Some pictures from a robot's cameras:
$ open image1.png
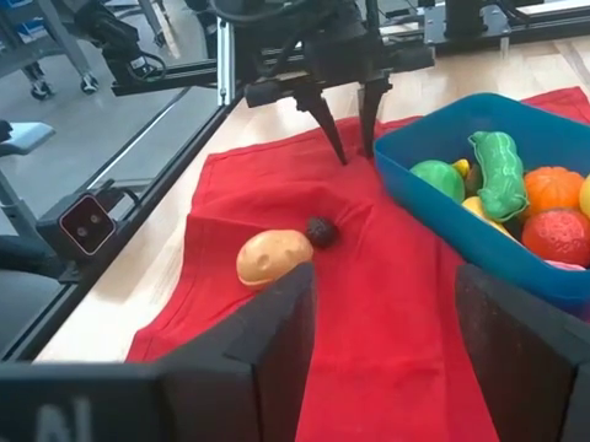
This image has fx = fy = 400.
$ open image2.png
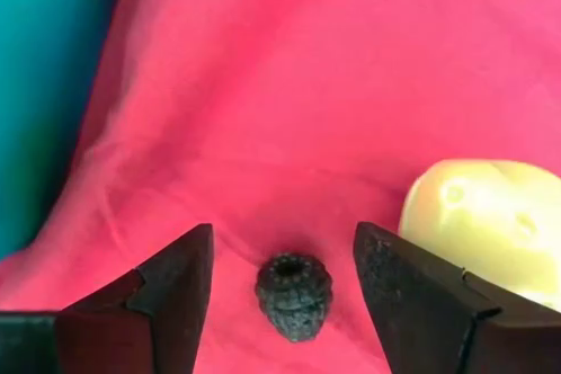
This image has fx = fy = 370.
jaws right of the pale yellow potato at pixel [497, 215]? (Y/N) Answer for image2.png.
N
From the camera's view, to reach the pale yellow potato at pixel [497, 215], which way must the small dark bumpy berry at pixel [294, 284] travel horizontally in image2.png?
right
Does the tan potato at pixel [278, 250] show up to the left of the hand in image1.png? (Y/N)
Y
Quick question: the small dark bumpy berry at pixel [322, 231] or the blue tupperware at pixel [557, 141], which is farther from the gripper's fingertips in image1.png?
blue tupperware
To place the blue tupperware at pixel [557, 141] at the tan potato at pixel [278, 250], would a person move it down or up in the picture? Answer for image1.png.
down
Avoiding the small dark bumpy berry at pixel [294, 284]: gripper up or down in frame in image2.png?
up
